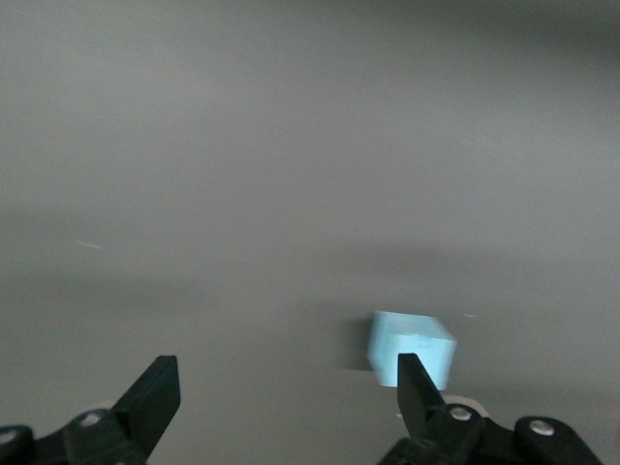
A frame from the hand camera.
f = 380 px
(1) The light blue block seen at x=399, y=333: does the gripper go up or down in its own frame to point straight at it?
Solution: Shift down.
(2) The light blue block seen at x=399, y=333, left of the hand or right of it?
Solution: Right!
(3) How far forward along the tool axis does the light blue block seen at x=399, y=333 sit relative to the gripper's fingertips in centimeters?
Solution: Close to 23.3 centimetres.
